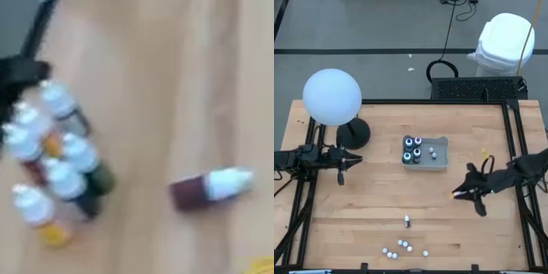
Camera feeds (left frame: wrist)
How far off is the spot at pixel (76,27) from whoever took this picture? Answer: 21.5 in
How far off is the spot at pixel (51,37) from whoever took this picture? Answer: 21.7 in
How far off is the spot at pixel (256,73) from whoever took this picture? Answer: 16.1 in
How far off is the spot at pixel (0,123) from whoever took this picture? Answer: 19.3 in
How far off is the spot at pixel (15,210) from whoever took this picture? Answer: 16.2 in
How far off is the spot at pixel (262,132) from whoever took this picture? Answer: 14.5 in
